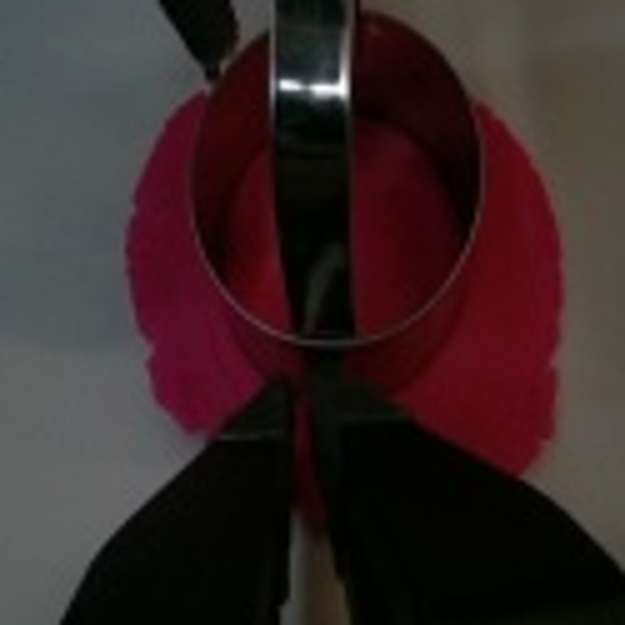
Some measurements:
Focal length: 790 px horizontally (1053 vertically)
Between the spot at (32,2) and the spot at (622,462), the greater distance from the camera belongs to the spot at (32,2).
The 3D distance between the cutter at (402,242) and the dough at (522,342) comes to 1 inch.
The camera sees the spot at (257,547) at a depth of 3 inches.
From where the picture was taken, the cutter at (402,242) is about 6 inches away.
The spot at (622,462) and the spot at (72,297) sit about 5 inches from each other.
Ranking the dough at (522,342) and the spot at (617,317) by depth, the farther comes out as the spot at (617,317).
Between the spot at (72,297) and the spot at (552,617), the nearer to the camera turns out to be the spot at (552,617).
The real-world distance between the spot at (32,2) and the spot at (617,317) is approximately 6 inches.
